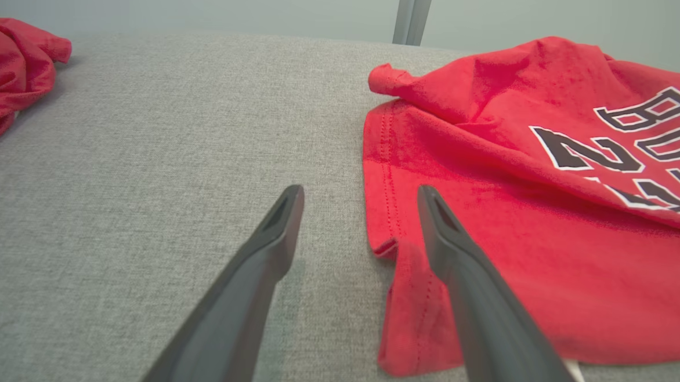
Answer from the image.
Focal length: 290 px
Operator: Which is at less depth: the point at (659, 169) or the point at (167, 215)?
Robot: the point at (167, 215)
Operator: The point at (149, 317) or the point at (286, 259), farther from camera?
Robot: the point at (149, 317)
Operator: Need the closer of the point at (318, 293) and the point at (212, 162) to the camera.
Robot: the point at (318, 293)
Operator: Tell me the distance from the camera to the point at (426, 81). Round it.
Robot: 16 cm
